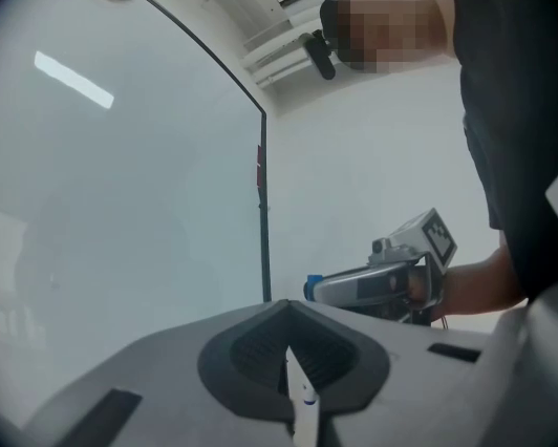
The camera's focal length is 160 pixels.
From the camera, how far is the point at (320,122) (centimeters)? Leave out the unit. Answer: 104.2
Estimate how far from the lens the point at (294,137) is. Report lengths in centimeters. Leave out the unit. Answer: 112.8
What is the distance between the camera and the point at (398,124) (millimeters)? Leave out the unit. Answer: 733
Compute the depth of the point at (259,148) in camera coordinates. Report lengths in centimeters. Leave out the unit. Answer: 36.6
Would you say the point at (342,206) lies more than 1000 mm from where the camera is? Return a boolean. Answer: False
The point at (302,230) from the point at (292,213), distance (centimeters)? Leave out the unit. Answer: 13.1
